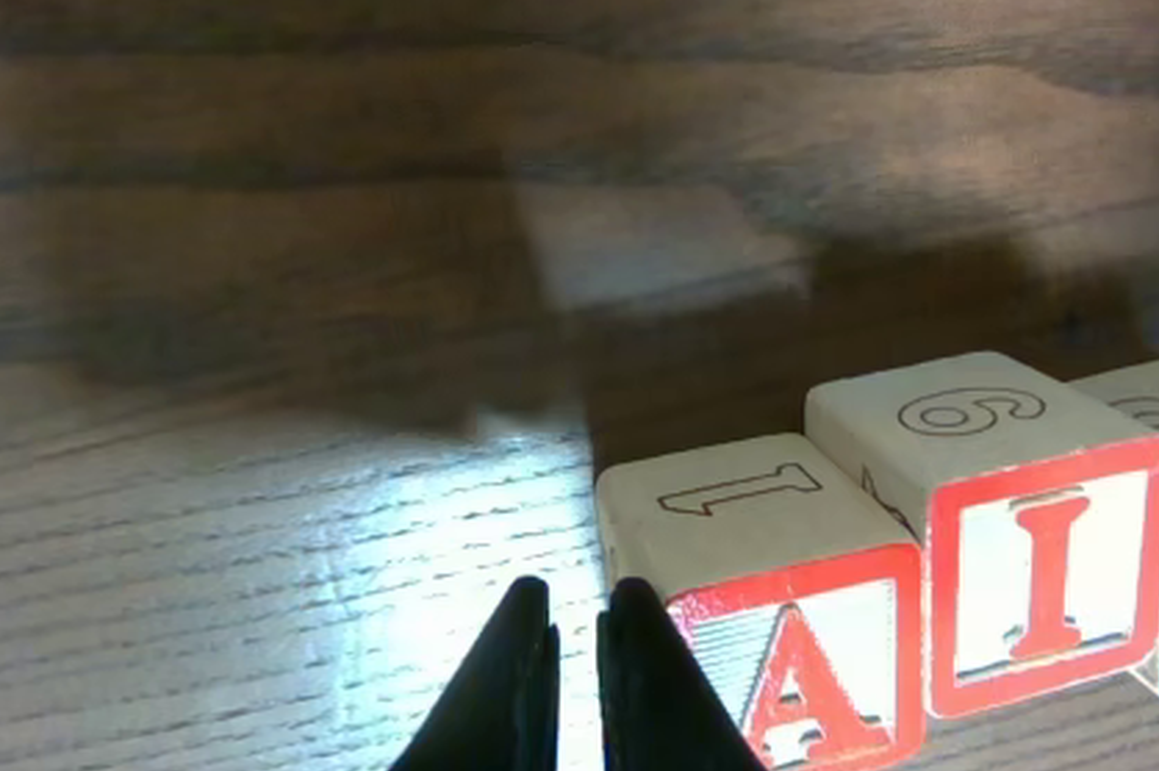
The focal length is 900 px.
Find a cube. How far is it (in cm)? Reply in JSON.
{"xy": [1018, 472], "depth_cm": 9.6}
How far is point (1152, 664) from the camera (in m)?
0.113
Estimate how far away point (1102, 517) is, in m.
0.099
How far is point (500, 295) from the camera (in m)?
0.110
